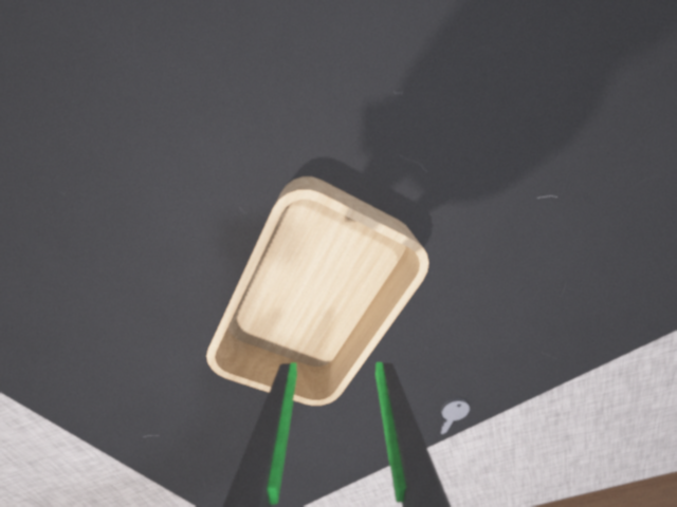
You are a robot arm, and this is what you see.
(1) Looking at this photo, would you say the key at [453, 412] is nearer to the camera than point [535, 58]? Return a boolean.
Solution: False
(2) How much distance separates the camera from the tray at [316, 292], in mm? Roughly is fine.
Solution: 200 millimetres.
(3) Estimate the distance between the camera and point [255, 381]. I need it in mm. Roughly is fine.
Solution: 190 millimetres.
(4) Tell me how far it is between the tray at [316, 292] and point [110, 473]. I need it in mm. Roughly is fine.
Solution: 259 millimetres.
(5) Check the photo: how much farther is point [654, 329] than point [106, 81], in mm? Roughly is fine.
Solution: 84 millimetres.
